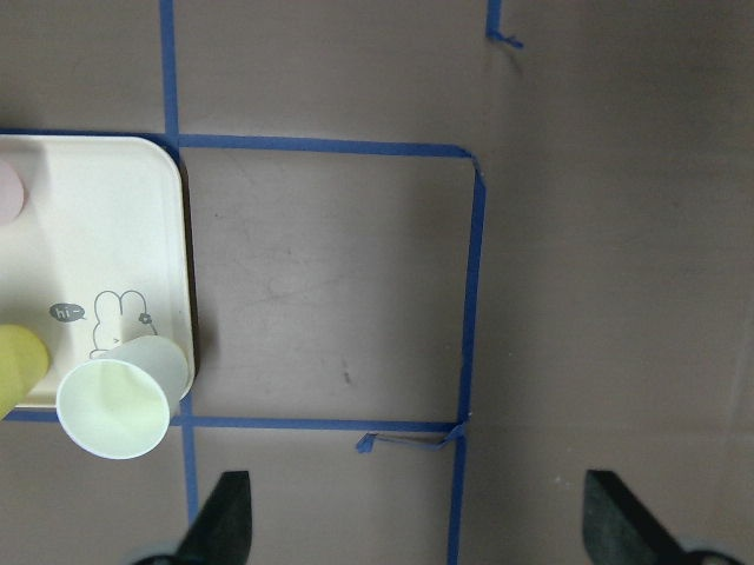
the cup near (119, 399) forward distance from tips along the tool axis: 27.4 cm
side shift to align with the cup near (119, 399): left: 22.5 cm
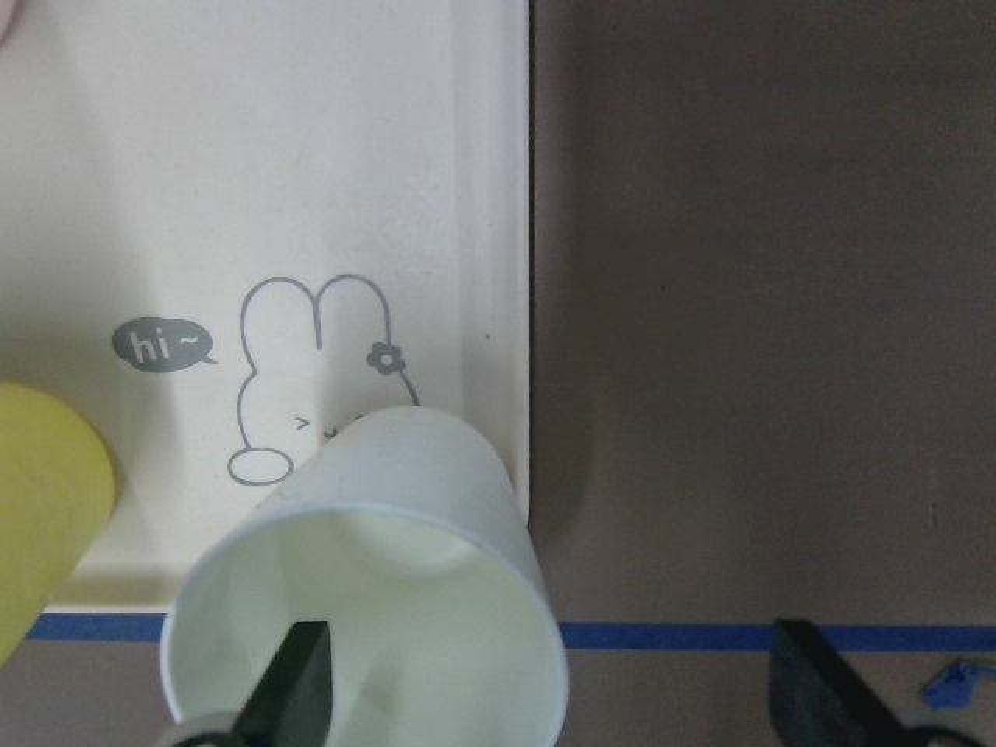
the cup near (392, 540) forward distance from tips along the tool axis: 6.3 cm
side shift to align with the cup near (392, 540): left: 4.7 cm
